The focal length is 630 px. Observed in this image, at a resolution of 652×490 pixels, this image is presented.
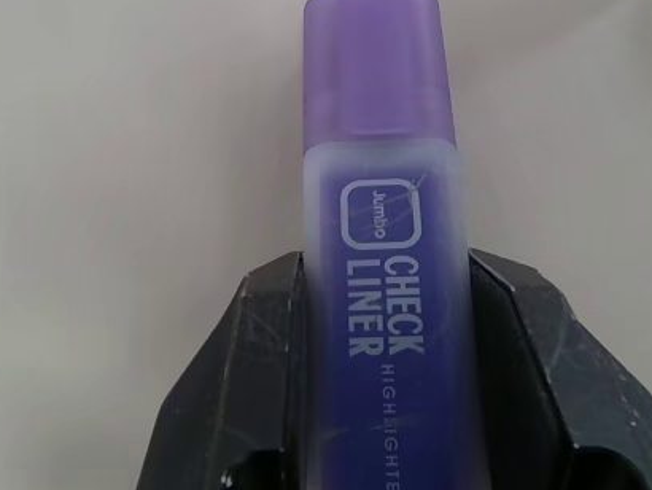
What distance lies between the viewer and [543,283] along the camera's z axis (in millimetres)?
79

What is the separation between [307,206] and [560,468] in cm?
4.8

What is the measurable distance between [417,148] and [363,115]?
0.011 m

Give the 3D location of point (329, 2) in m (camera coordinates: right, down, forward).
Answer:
(0.001, -0.040, 0.104)

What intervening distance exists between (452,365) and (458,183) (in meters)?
0.027

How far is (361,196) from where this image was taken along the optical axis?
8.7 centimetres

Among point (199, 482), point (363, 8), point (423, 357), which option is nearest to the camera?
point (199, 482)

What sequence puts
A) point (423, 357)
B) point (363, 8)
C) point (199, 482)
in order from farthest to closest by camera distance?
point (363, 8), point (423, 357), point (199, 482)

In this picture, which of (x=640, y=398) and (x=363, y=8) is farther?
(x=363, y=8)

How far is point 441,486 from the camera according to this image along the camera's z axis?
2.94 inches

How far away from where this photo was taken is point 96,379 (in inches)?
3.88

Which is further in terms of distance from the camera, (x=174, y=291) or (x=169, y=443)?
(x=174, y=291)

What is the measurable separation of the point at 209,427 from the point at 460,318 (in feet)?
0.117

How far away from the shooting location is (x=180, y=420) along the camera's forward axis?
6.4 centimetres

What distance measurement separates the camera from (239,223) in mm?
108

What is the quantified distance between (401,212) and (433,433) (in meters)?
0.029

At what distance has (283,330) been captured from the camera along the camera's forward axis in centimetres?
7.3

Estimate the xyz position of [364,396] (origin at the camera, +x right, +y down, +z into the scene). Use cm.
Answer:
(0.5, 1.9, 7.8)

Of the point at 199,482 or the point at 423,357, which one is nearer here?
the point at 199,482

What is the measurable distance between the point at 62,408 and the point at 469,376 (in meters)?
0.062

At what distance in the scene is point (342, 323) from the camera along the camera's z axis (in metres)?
0.081

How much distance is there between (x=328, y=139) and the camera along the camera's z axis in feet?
0.316

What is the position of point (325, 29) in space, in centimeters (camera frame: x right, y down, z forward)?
(0.0, -3.6, 10.3)
